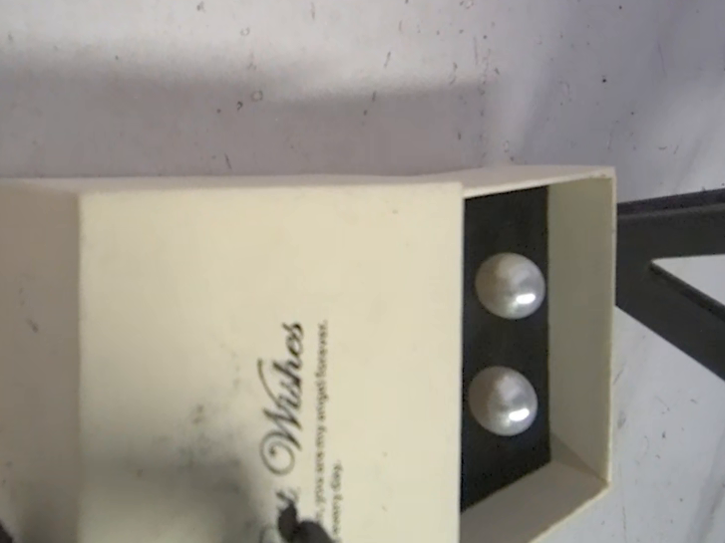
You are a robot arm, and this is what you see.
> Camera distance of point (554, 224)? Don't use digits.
twenty centimetres
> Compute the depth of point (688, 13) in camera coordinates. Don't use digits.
thirty centimetres
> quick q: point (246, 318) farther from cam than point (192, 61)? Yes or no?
no
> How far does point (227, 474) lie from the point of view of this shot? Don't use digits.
ten centimetres
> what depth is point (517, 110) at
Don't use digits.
twenty-one centimetres
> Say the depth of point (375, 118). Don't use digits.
sixteen centimetres
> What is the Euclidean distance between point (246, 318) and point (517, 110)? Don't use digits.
fourteen centimetres
